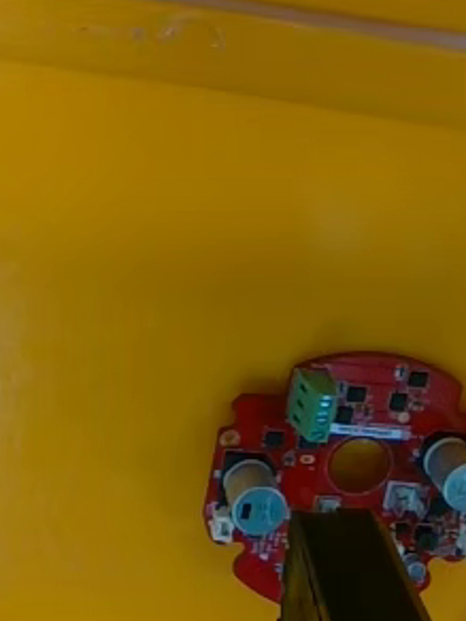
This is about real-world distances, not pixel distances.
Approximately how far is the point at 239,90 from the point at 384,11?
0.095ft

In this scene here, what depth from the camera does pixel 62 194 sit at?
22.3 cm

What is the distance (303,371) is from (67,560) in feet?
0.34

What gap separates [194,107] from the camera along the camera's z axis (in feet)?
0.71

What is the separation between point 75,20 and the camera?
5.37 inches

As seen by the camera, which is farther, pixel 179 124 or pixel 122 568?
pixel 122 568

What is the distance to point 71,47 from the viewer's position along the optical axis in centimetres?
13.9

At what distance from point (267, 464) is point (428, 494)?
5.3 cm

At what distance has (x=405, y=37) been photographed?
0.15m

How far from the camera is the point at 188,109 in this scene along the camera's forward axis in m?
0.22

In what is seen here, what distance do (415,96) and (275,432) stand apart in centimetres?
13.8

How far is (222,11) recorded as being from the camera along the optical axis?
0.461ft

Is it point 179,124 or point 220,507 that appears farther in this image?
point 220,507

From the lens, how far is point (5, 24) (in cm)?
13.5

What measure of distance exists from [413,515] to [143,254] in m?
0.12

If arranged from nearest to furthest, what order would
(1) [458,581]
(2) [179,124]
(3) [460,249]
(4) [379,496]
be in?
(2) [179,124] → (3) [460,249] → (4) [379,496] → (1) [458,581]

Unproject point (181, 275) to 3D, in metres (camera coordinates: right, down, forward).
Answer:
(-0.015, -0.010, 0.242)

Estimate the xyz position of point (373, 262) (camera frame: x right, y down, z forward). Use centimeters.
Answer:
(4.0, -1.5, 25.0)

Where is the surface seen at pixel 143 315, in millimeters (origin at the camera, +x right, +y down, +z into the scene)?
(-26, 1, 248)

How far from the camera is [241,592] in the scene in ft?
1.03

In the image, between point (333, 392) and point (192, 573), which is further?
point (192, 573)

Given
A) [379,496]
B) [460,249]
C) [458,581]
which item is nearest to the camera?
[460,249]
